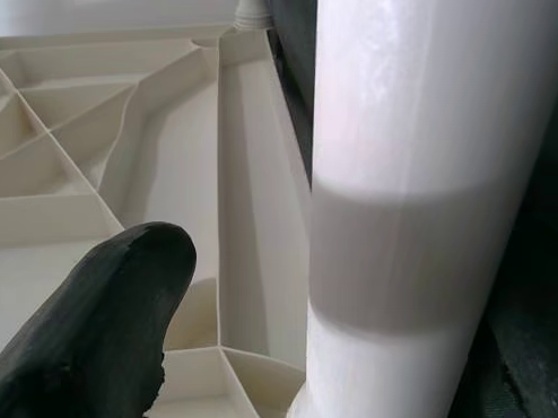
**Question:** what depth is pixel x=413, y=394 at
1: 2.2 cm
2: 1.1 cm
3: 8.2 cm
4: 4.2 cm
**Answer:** 3: 8.2 cm

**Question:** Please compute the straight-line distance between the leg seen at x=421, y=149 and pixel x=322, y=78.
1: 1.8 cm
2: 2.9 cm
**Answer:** 1: 1.8 cm

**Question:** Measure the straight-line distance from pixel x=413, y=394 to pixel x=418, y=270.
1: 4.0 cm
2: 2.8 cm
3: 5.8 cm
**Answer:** 2: 2.8 cm

